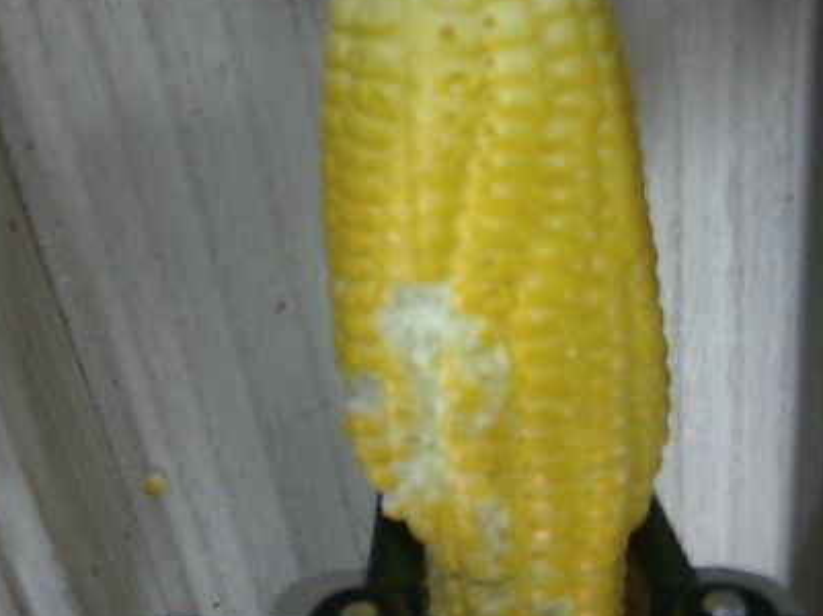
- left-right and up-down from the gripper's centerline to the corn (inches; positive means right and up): (-0.2, 2.2)
